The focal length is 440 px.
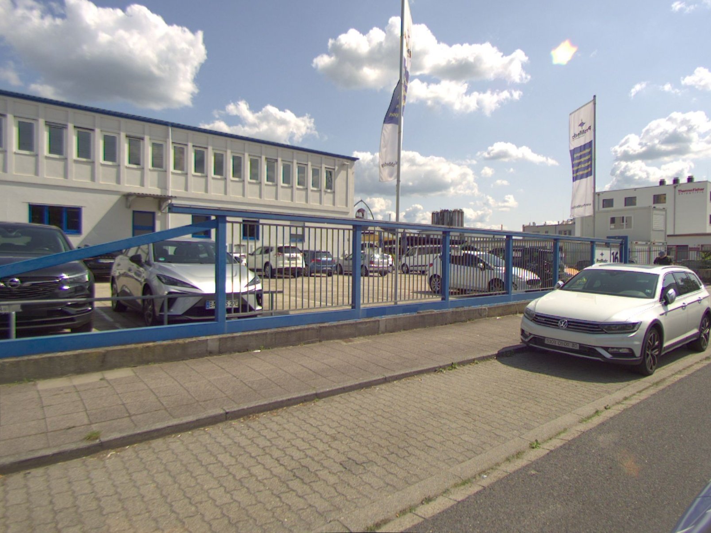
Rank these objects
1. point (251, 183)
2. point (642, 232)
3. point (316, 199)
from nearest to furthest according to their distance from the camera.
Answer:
point (251, 183), point (316, 199), point (642, 232)

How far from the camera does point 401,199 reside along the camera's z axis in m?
9.42

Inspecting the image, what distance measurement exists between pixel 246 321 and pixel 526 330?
441 cm

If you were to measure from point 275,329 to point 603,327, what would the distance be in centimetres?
462

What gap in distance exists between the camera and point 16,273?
4.88 m

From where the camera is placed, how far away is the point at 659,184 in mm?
72150

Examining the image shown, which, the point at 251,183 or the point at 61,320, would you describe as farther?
the point at 251,183

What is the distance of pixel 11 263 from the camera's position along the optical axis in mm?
4855

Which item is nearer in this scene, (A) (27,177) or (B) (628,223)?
(A) (27,177)

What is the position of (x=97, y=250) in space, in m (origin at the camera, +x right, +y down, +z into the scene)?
(-3.08, -0.18, 5.37)

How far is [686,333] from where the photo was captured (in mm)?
6935

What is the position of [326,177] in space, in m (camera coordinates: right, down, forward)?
(-1.99, -5.93, 30.66)

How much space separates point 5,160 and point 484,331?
21478mm

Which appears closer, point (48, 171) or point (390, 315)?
point (390, 315)

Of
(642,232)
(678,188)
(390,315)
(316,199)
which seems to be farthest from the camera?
(678,188)

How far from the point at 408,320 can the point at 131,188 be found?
19159 mm

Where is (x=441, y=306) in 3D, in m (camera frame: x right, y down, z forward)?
(1.83, 0.83, 9.36)

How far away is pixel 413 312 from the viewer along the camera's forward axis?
8.82m

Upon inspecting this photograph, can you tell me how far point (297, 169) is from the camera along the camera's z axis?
28196 millimetres

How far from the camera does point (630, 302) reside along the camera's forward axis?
20.3 feet

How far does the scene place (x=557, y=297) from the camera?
6812 mm

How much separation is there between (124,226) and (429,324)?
18969 millimetres

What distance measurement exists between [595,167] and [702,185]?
229ft
